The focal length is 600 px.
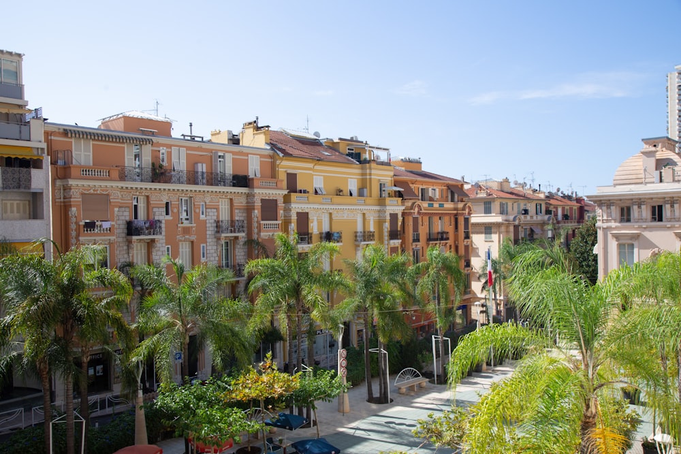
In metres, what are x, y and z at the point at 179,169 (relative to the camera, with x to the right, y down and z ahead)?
(-9.12, -3.28, 33.84)

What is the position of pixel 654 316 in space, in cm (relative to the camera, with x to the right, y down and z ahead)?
(705, 202, 1343)

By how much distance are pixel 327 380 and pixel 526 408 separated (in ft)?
36.7

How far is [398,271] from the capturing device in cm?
3147

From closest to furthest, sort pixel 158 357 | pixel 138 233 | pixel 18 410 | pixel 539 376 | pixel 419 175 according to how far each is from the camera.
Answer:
pixel 539 376
pixel 158 357
pixel 18 410
pixel 138 233
pixel 419 175

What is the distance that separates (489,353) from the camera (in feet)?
52.7

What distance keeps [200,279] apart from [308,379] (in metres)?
5.90

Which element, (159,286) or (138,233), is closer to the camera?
(159,286)

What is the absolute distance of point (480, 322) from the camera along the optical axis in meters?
55.2

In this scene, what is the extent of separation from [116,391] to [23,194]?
34.9 ft

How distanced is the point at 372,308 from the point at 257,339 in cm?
587

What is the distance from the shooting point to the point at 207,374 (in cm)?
3284

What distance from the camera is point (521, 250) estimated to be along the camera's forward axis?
52.2 metres

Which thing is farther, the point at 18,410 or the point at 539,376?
the point at 18,410

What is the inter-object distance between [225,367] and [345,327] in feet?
59.5

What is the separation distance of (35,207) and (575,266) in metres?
41.4

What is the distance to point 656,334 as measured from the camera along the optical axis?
13273mm

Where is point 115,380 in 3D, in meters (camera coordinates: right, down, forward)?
(-11.40, 7.80, 30.27)

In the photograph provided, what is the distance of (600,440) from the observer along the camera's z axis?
38.4ft

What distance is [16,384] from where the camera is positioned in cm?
3022

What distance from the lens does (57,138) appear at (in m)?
29.0

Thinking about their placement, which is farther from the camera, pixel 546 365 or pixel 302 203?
pixel 302 203

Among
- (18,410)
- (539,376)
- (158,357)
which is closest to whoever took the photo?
(539,376)
